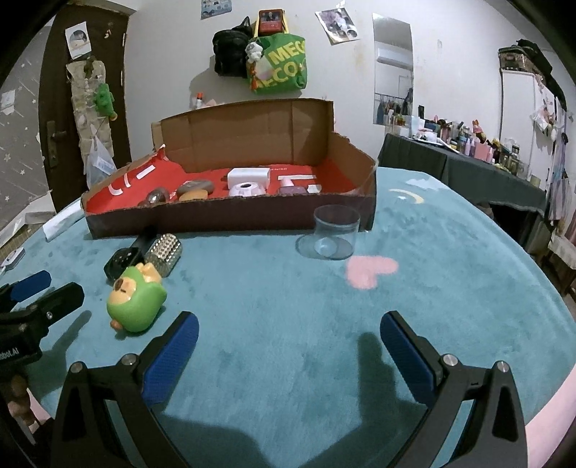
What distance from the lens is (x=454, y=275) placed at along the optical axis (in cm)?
15.5

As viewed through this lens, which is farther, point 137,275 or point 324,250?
point 324,250

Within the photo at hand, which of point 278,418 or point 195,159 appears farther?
point 195,159

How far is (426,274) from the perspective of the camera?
0.523 ft

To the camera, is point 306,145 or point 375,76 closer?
point 306,145

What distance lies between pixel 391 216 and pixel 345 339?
0.183 meters

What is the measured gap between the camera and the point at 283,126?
380 millimetres

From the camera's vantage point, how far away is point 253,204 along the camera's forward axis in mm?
193

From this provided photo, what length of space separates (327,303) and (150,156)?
42.0cm

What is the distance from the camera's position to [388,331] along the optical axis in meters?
0.096

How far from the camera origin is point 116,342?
0.107 meters

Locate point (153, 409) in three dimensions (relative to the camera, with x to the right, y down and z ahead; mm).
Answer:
(-71, 84, 76)

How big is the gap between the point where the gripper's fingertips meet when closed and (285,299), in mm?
18

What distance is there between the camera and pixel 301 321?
0.131 meters

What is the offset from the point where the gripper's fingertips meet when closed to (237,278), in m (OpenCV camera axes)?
(-0.040, -0.014, 0.035)

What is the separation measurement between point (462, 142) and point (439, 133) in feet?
0.594

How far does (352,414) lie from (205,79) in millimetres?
1594

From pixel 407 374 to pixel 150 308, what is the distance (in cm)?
14.3

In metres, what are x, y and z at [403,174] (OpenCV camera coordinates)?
(0.256, -0.168, 0.426)

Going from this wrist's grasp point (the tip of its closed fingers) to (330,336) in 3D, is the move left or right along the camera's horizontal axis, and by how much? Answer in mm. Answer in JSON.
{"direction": "right", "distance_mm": 24}

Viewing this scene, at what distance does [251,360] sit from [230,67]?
4.505ft

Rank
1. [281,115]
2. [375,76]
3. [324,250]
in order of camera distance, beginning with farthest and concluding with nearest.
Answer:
[375,76]
[281,115]
[324,250]

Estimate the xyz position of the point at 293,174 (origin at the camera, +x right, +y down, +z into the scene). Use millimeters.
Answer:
(8, -135, 379)

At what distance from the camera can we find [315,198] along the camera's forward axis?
0.621 ft

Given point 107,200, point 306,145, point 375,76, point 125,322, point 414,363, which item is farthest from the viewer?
point 375,76

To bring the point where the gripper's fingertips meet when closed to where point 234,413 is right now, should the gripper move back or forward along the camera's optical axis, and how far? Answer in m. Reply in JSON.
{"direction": "back", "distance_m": 0.047}

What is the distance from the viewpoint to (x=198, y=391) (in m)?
0.090
